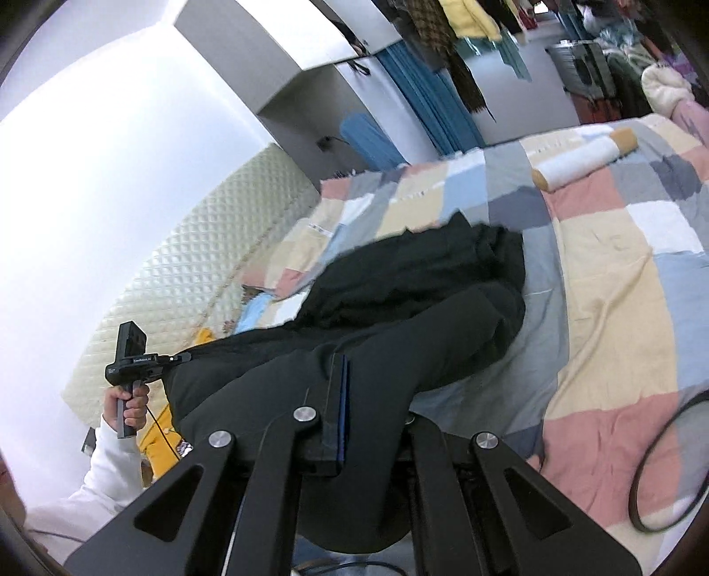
* **camera-to-surface at (309, 222) distance:** 120 cm
* **the surface at (287, 317) to the surface at (153, 174) straight line:** 104 cm
* **measured distance the surface at (309, 222) to the surface at (152, 178):** 86 cm
* **depth separation the surface at (287, 317) to the surface at (318, 184):** 81 cm
* **estimated 3D distance, the surface at (318, 184) to the surface at (426, 446):** 180 cm
* **the surface at (152, 178) depth value:** 101 cm
